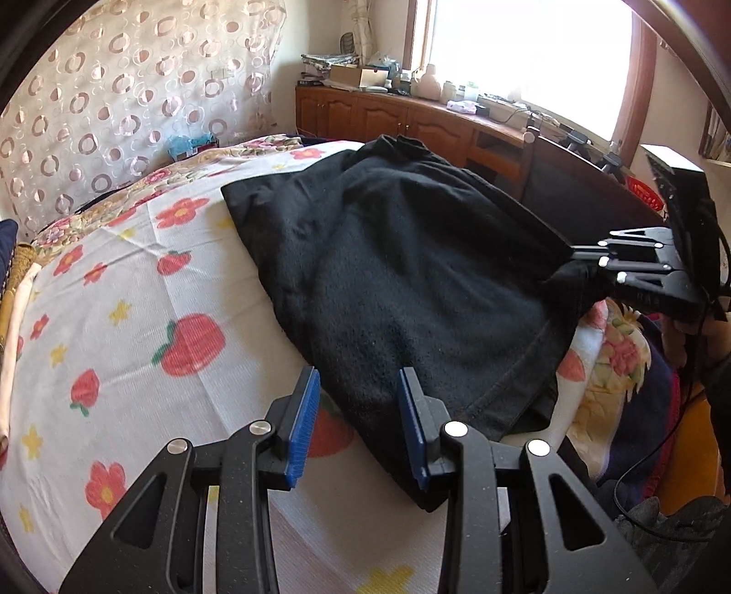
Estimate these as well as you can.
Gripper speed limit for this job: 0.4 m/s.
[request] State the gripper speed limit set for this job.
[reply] The gripper speed limit is 0.4 m/s.
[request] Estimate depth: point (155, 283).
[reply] About 188 mm.
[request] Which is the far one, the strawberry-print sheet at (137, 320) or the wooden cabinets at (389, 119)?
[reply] The wooden cabinets.
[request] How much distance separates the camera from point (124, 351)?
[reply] About 146 mm.
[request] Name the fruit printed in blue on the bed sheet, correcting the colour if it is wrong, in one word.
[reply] Red
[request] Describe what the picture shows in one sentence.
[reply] A dark piece of cloth lies across a bed with a patterned sheet, with a gripper in the foreground, another gripper holding the cloth at the right, and a wooden cabinet under a bright window behind.
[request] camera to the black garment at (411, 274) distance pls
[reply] About 187 mm.
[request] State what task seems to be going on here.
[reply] Two grippers seem to be folding or spreading out a piece of cloth on a bed.
